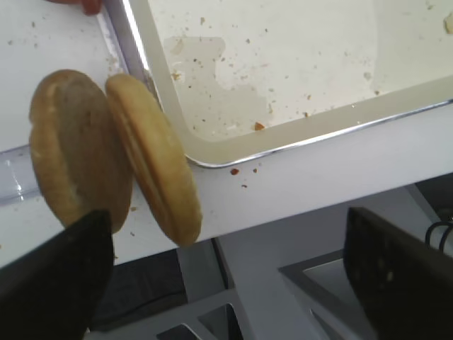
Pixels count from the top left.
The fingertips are 12.2 cm off the table.
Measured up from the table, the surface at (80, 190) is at 8.7 cm.
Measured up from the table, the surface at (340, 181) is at 0.0 cm.
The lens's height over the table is 23.0 cm.
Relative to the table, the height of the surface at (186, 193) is 9.5 cm.
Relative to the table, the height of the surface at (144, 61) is 2.2 cm.
